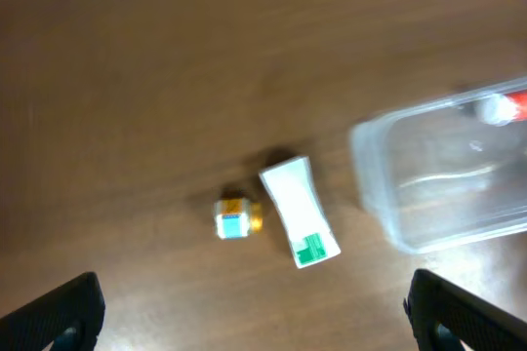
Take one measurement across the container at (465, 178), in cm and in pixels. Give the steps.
Physical span ≈ 18.4 cm
Edge pixels: (457, 95), (489, 237)
Span in pixels = √((489 - 457)² + (237 - 95)²) = 146 px
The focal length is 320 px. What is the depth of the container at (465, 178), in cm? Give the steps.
Depth = focal length × physical span / span in pixels = 320 × 18.4 / 146 = 40.3 cm
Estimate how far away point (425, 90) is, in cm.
36.9
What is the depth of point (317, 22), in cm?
35.5
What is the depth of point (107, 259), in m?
0.386
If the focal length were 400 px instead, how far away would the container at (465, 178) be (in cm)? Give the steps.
Depth = focal length × physical span / span in pixels = 400 × 18.4 / 146 = 50.4 cm
